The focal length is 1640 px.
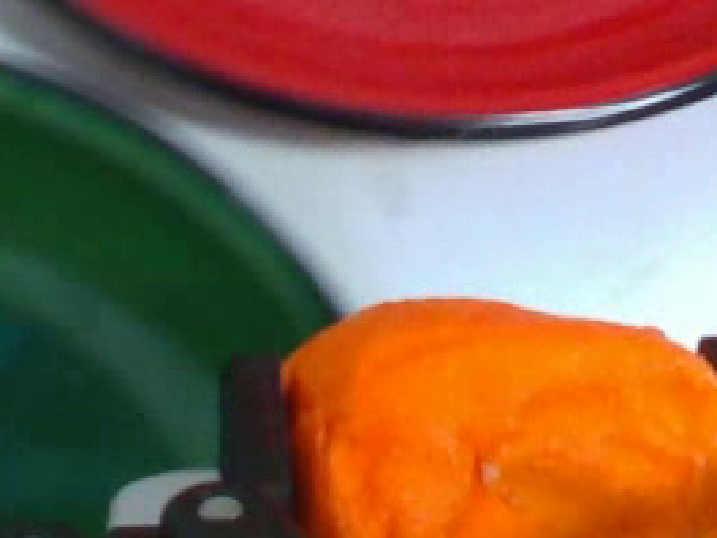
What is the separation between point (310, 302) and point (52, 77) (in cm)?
7.0

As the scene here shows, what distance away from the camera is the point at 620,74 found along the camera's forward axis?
283 mm

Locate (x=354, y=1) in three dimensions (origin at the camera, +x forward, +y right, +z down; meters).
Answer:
(0.310, -0.001, -0.051)

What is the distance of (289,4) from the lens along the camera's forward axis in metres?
0.308

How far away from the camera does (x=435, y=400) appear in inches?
6.66

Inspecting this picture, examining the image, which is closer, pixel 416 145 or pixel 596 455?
pixel 596 455

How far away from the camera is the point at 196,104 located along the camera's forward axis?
0.308 m

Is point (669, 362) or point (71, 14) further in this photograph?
point (71, 14)

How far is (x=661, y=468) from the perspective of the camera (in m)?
0.165

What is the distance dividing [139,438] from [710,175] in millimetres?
119

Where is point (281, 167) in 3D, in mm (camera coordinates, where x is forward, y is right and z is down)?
(308, -15, -19)

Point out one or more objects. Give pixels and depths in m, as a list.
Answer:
- orange [539,485]: 0.162 m

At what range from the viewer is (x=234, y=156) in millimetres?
307

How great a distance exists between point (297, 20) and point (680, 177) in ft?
0.259

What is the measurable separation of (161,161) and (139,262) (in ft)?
0.065

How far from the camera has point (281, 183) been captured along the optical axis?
30.8 cm

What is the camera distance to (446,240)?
0.310m

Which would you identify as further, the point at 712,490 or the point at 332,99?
the point at 332,99
